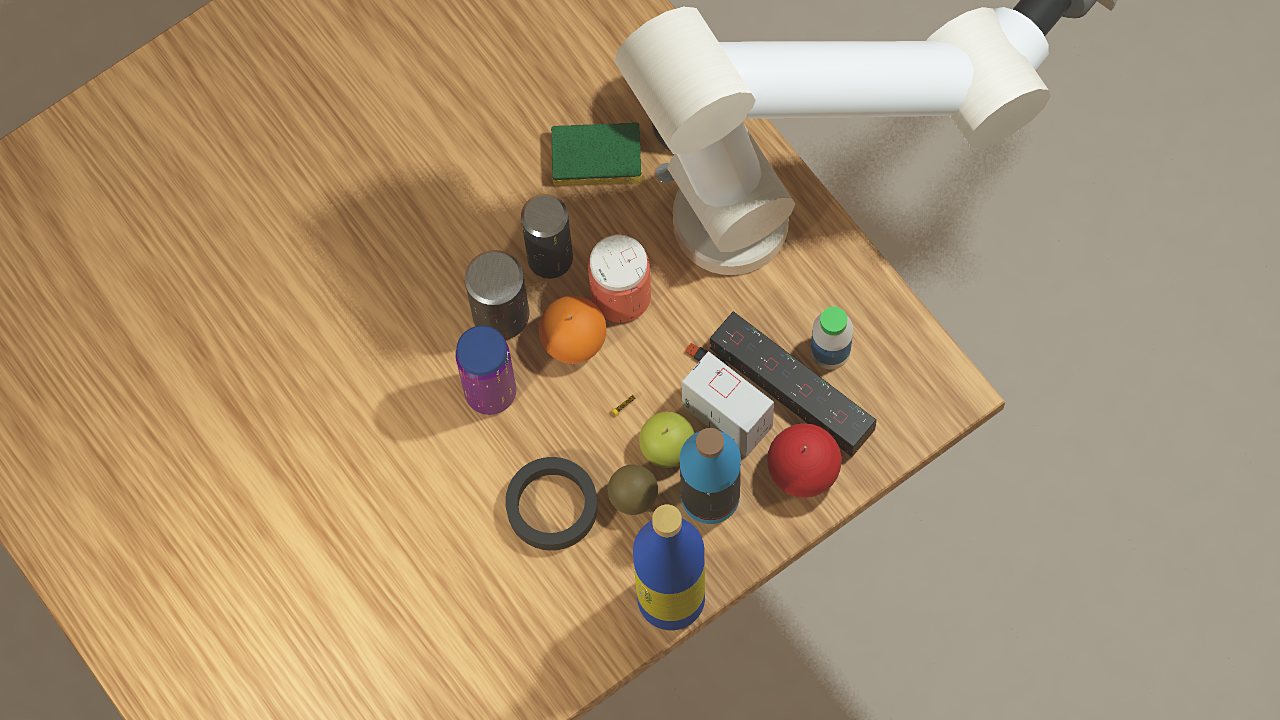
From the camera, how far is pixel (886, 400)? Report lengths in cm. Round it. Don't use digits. Three hundred thirty-nine centimetres.
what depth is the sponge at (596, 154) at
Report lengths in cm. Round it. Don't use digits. Three hundred forty-eight centimetres.
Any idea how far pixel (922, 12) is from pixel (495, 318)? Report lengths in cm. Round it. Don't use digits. One hundred forty-three centimetres.
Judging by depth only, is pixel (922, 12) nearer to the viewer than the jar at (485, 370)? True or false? False.
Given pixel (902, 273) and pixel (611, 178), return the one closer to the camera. Pixel (611, 178).
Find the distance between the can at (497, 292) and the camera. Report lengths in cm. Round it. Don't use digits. Three hundred thirty-two centimetres.
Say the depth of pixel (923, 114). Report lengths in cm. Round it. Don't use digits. Three hundred fifteen centimetres.
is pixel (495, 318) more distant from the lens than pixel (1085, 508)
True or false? False.
